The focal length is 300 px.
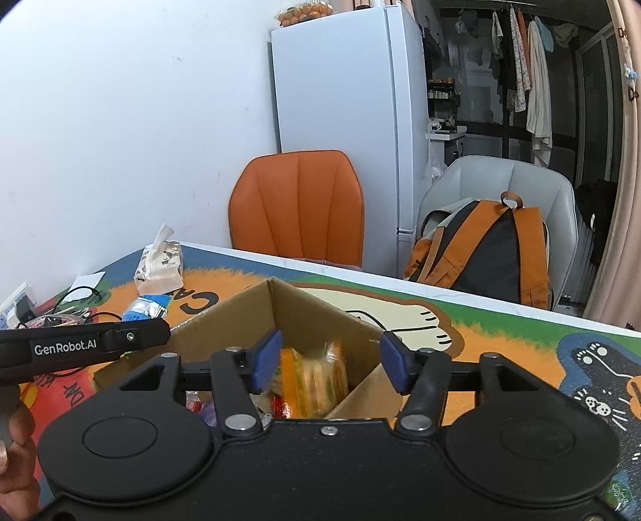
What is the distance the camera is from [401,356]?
99mm

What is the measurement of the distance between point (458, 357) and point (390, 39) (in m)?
0.981

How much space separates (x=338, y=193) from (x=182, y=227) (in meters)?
0.526

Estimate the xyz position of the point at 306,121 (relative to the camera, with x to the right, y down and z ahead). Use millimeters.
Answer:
(-84, -540, 1046)

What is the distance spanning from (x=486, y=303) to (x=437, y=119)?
2.778 m

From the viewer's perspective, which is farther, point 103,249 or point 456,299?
point 103,249

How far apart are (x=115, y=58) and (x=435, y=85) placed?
2816 mm

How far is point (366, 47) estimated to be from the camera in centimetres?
82.7

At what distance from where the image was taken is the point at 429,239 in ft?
2.442

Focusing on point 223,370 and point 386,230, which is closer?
point 223,370

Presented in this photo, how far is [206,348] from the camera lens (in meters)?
0.256

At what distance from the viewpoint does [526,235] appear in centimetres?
58.4

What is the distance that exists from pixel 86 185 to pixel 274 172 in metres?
0.655

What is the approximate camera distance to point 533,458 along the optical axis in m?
0.037

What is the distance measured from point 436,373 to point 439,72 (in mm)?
3370

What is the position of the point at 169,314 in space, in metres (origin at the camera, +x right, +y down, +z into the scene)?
(-0.257, 0.081, 0.431)

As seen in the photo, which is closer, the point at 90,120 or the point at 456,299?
the point at 456,299

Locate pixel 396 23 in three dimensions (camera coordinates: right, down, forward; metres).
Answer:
(0.225, -0.806, 0.745)

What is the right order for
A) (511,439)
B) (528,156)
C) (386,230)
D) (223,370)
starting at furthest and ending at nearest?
(528,156) → (386,230) → (223,370) → (511,439)

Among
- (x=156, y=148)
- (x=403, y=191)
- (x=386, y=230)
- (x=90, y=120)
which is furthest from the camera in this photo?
(x=386, y=230)

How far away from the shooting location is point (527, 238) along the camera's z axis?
1.898 ft

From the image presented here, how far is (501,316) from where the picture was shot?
36.8cm

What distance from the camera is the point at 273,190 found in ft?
3.422
